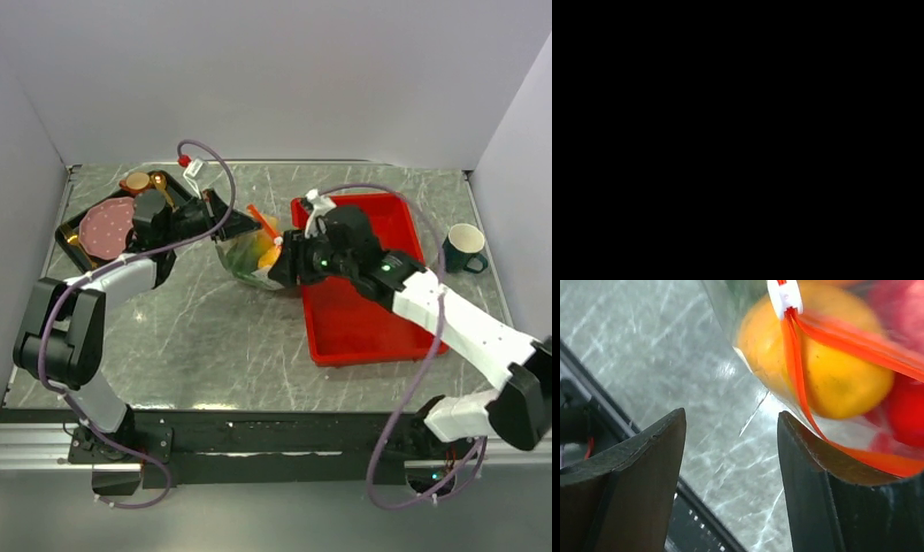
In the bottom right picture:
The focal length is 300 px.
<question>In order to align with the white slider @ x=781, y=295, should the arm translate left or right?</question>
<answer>Right, I think.</answer>
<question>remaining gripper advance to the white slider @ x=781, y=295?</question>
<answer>Roughly 1.4 centimeters.</answer>
